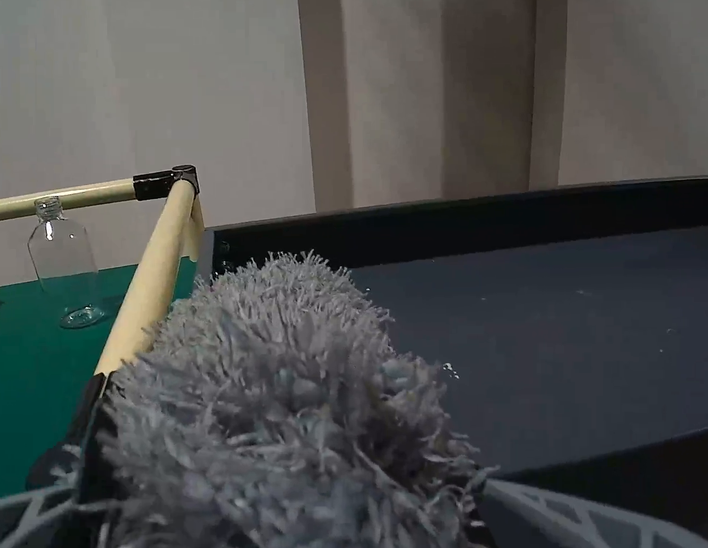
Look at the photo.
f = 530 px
> Report the depth value at the point at [476, 141].
A: 2.87 m
B: 0.77 m
C: 1.19 m
D: 1.85 m
D
> does the camera sit more than 0.73 m from the point at [447, 326]
A: Yes
B: No
B
> Seen from the camera, which is farther off, the point at [182, 98] or the point at [331, 59]?
A: the point at [331, 59]
B: the point at [182, 98]
A
> camera to the point at [478, 17] distance pls
A: 1.71 m
B: 3.22 m
A
